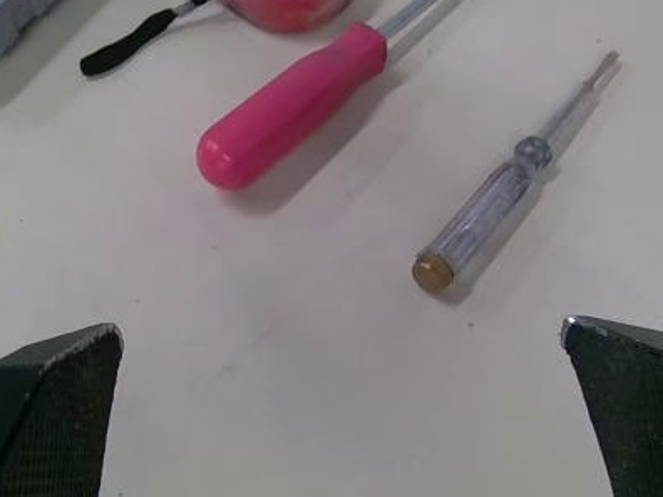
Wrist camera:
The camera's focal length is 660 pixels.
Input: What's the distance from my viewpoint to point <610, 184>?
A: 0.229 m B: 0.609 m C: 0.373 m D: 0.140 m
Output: A: 0.229 m
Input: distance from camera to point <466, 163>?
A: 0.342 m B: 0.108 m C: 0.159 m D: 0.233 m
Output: D: 0.233 m
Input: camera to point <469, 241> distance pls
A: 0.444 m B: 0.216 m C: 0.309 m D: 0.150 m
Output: B: 0.216 m
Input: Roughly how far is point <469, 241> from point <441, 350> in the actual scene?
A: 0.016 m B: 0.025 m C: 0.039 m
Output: C: 0.039 m
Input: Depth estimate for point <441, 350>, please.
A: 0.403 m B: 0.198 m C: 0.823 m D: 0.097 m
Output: B: 0.198 m
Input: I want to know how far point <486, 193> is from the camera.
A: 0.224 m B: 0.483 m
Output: A: 0.224 m
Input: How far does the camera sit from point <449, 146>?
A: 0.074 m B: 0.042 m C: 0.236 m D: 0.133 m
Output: C: 0.236 m
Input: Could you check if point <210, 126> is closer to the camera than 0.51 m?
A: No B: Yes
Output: B: Yes
